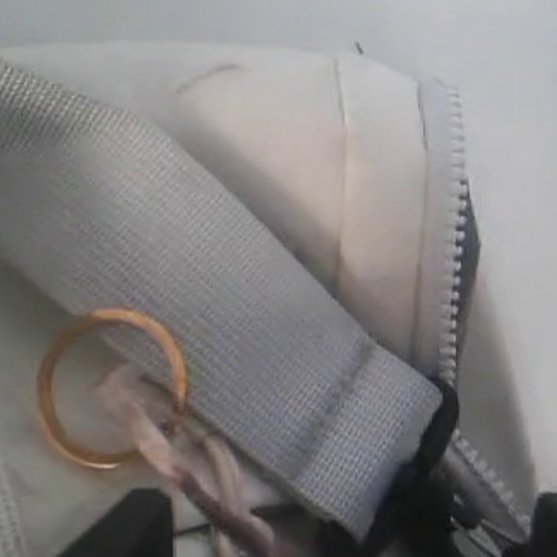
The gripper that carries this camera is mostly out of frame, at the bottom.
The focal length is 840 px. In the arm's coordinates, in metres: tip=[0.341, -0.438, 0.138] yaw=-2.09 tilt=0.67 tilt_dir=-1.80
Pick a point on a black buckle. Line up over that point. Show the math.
Black buckle: at (408, 501)
Where the gripper would land: (122, 406)
Offset right in the image ~ 0.066 m
Offset up in the image ~ -0.031 m
Image right, in the arm's axes = (cos(yaw), sin(yaw)) = (cos(-2.09), sin(-2.09)) = (-0.496, -0.868)
Image up, in the arm's axes = (-sin(yaw), cos(yaw)) = (0.868, -0.496)
Move = offset right * image right + offset up * image up = 0.066 * (-0.496, -0.868) + (-0.031) * (0.868, -0.496) = (-0.060, -0.042) m
Target = tip + move = (0.341, -0.438) + (-0.060, -0.042) = (0.281, -0.480) m
Distance to move = sqrt((-0.060)**2 + (-0.042)**2) = 0.073 m
Lined up to begin with (within 0.02 m)? 0.073 >= 0.02, so no
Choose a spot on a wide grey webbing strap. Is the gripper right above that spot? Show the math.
Wide grey webbing strap: at (84, 194)
Where the gripper would land: (122, 406)
Offset right in the image ~ -0.008 m
Offset up in the image ~ 0.047 m
Image right, in the arm's axes = (cos(yaw), sin(yaw)) = (cos(-2.09), sin(-2.09)) = (-0.496, -0.868)
Image up, in the arm's axes = (-sin(yaw), cos(yaw)) = (0.868, -0.496)
Move = offset right * image right + offset up * image up = -0.008 * (-0.496, -0.868) + 0.047 * (0.868, -0.496) = (0.045, -0.016) m
Target = tip + move = (0.341, -0.438) + (0.045, -0.016) = (0.386, -0.454) m
Distance to move = sqrt(0.045**2 + (-0.016)**2) = 0.048 m
Lined up (within 0.02 m)? 0.048 >= 0.02, so no
